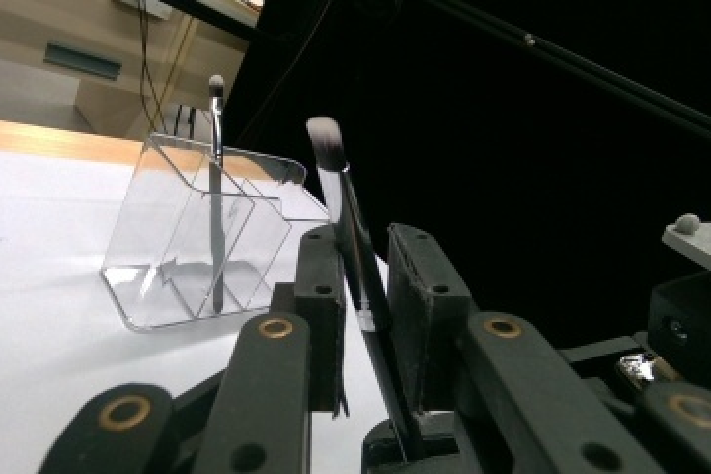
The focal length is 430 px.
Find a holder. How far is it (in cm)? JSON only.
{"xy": [208, 232], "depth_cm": 23.5}
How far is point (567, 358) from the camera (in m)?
0.161
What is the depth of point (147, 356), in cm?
24.0
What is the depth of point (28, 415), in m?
0.184
